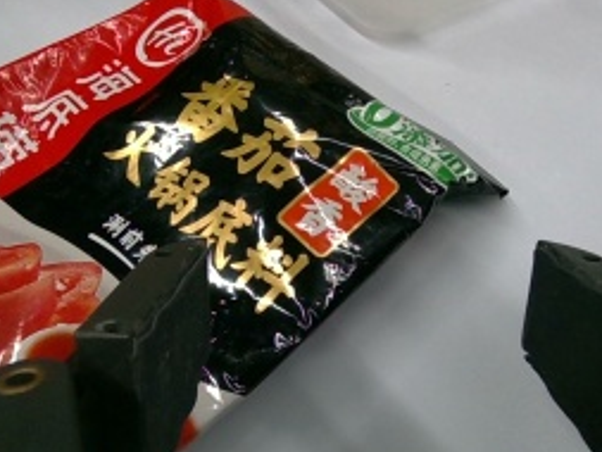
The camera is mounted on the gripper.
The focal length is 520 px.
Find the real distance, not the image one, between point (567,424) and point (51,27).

About 25.7 centimetres.

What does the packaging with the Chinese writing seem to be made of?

Shiny, flexible plastic film

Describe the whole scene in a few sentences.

A glossy black and red packet with gold Chinese lettering lies at an angle on a plain, pale surface. Two dark gripper jaws reach in from the left and right, with the left one overlapping the packet. Part of a pale, translucent object shows at the top edge.

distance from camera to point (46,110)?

About 17.1 centimetres.

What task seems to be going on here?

A gripper with its jaws open seems to be about to pick up a food packet.

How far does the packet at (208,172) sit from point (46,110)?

About 6.6 centimetres.

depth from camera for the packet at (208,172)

About 14.8 centimetres.

